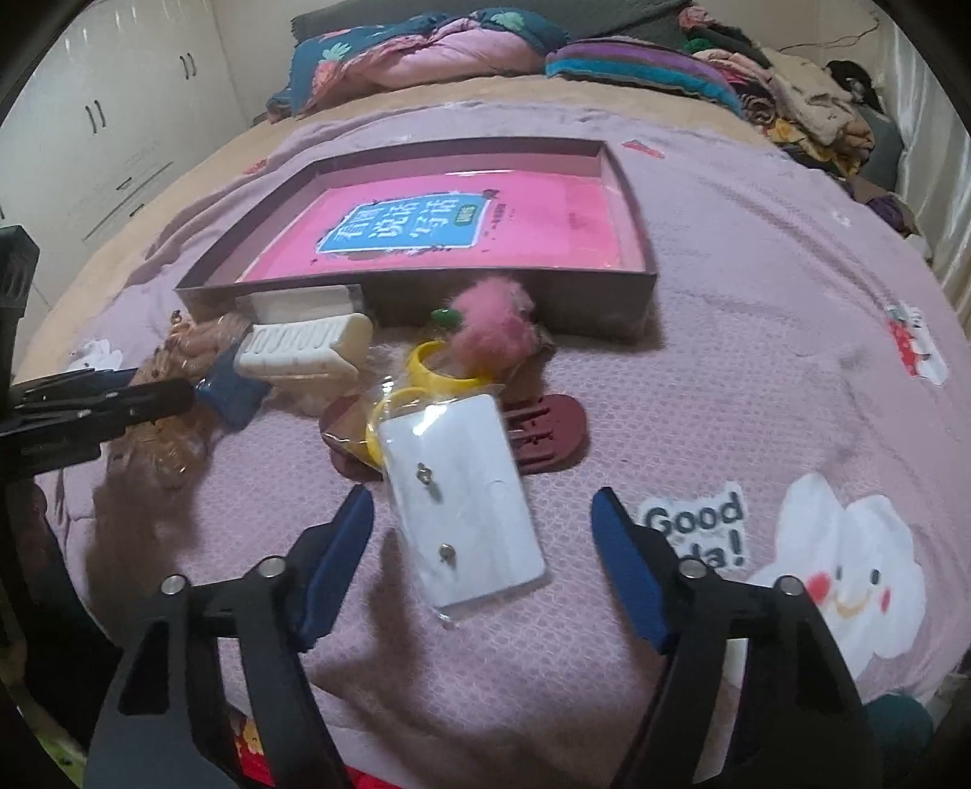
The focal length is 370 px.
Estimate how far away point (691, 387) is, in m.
0.152
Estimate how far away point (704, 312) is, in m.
0.176
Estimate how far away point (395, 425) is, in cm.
12.0
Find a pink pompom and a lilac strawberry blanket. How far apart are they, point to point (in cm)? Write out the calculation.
Pink pompom: at (497, 335), depth ≈ 13.7 cm
Lilac strawberry blanket: at (787, 423), depth ≈ 13.3 cm
Difference in the image plane ≈ 14.4 cm
Depth difference = 13.7 − 13.3 = 0.4 cm
Straight-line distance = √(difference in the image plane² + depth difference²) = √(14.4² + 0.4²) = 14.4 cm
